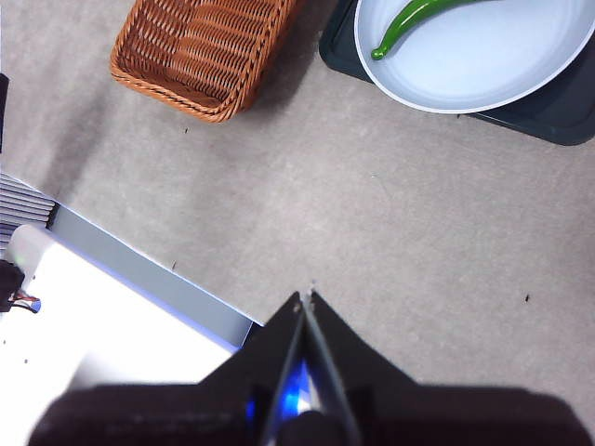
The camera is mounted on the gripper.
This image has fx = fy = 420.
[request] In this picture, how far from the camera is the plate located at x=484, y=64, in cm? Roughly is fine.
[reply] roughly 37 cm
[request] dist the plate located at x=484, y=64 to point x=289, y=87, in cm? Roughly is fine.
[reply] roughly 19 cm
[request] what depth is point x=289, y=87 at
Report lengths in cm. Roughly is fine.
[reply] roughly 45 cm
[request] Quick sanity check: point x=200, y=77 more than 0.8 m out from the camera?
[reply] no
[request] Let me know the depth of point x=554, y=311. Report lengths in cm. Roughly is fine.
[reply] roughly 32 cm
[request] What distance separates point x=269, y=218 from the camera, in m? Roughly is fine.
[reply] roughly 0.43 m
